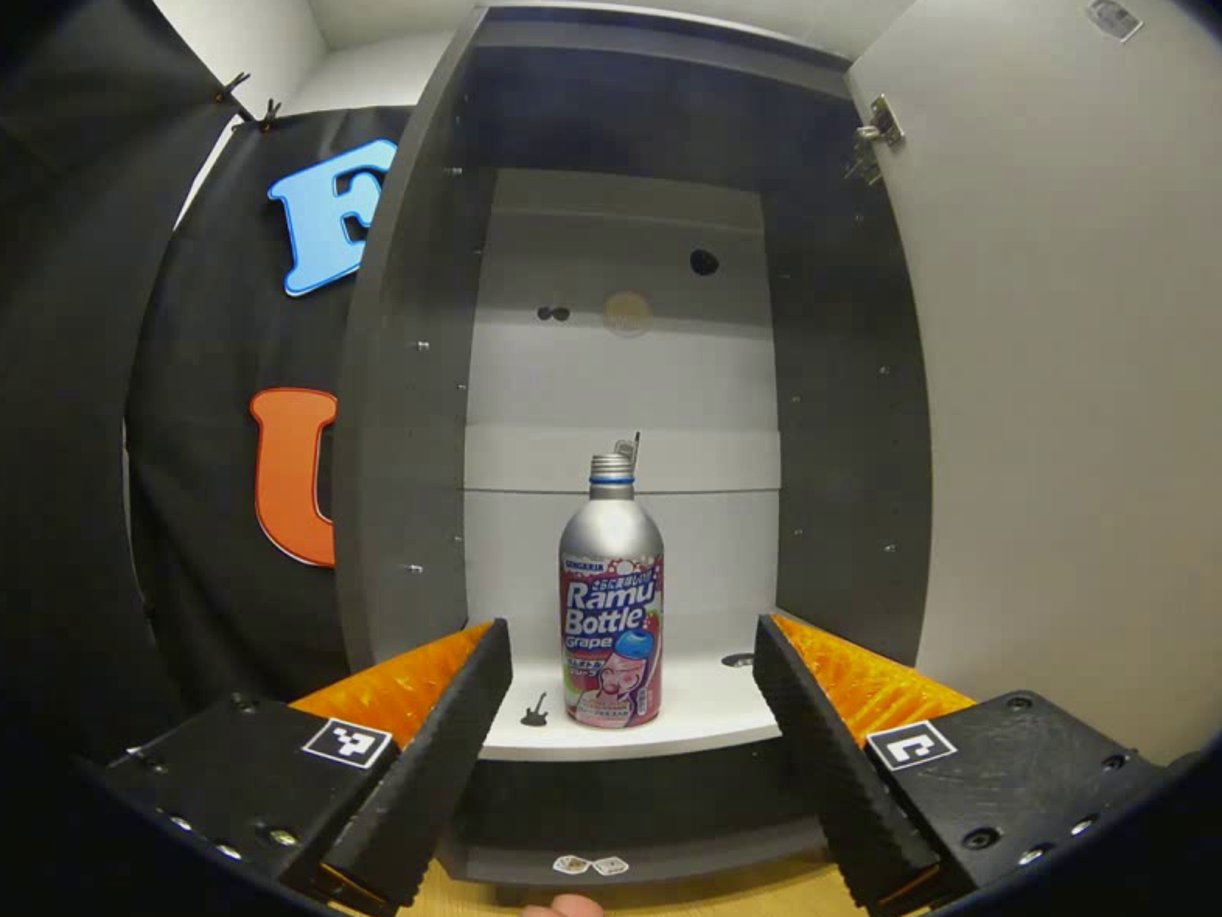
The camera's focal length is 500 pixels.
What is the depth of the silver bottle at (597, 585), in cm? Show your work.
True size ≈ 5.7 cm
Edges: (558, 585), (663, 585)
Size in pixels = 663 - 558 = 105 px
Distance = focal length · true size / size in pixels = 500 · 5.7 / 105 = 27.1 cm
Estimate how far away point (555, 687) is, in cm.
30.5
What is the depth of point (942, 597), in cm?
25.4
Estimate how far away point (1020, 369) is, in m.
0.214
